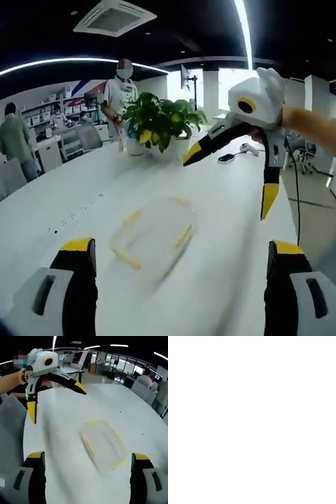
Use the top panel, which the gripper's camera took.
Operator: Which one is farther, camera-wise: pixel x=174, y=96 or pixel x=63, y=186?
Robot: Pixel x=174, y=96
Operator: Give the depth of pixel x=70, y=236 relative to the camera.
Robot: 0.30m
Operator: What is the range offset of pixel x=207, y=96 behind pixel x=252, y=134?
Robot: 4.66m
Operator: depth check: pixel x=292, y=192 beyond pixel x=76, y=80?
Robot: No
